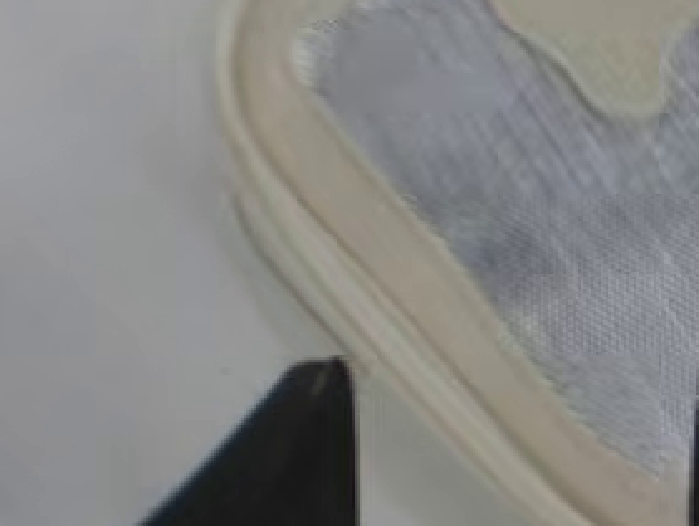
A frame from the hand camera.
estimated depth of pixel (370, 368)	217 mm.
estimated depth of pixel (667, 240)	224 mm.
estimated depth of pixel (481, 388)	216 mm.
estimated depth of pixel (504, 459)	212 mm.
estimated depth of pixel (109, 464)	350 mm.
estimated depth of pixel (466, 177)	227 mm.
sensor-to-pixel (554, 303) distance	221 mm.
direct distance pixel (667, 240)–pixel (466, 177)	39 mm.
